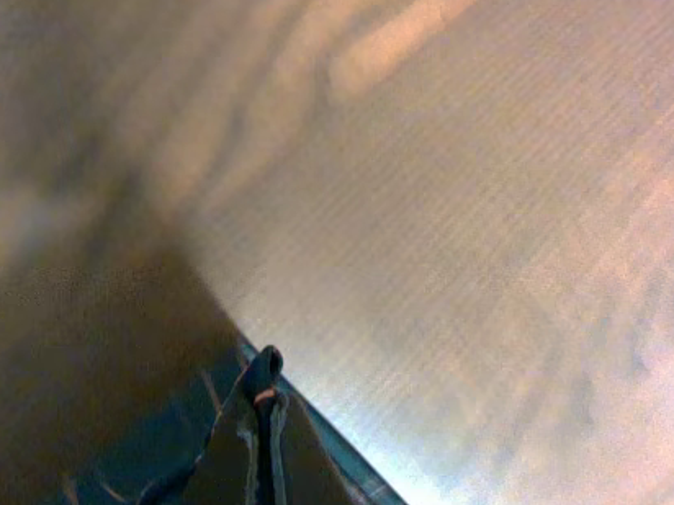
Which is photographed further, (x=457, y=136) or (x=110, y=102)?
(x=457, y=136)

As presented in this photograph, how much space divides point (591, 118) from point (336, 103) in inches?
4.63

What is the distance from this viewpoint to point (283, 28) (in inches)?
8.12

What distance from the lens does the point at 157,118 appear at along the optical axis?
0.191 meters

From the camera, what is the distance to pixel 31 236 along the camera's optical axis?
6.99 inches

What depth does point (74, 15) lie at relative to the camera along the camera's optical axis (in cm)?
18.1

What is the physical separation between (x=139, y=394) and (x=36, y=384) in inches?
1.45

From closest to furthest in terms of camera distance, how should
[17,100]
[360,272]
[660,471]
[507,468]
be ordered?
[17,100] → [360,272] → [507,468] → [660,471]

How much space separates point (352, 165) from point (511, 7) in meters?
0.101

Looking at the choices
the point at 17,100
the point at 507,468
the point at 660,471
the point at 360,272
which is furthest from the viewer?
the point at 660,471

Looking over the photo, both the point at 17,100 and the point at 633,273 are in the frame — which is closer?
the point at 17,100

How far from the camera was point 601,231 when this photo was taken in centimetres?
25.2

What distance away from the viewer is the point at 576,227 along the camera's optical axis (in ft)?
0.814

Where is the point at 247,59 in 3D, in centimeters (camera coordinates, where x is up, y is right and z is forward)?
(7.5, -3.5, 20.2)

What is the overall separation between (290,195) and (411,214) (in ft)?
0.168

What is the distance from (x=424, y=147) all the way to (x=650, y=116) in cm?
11.2

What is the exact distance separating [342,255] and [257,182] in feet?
0.147

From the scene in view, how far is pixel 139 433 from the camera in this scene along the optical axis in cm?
19.0

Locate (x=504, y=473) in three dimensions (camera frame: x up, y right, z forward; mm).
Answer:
(-94, 70, 237)

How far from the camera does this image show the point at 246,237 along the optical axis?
0.663 feet

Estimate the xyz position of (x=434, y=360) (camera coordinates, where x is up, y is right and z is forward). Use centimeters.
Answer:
(-4.4, 3.9, 22.7)

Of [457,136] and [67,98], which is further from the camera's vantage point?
[457,136]

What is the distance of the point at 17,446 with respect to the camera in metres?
0.176
